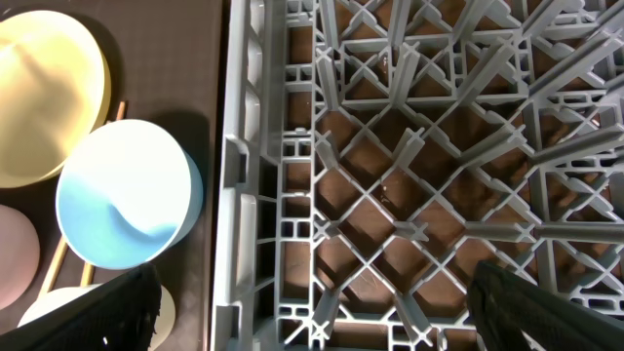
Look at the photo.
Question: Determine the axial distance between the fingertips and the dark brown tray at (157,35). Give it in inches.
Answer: 11.0 inches

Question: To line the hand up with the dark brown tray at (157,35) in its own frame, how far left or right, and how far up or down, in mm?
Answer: left 157 millimetres; up 67 millimetres

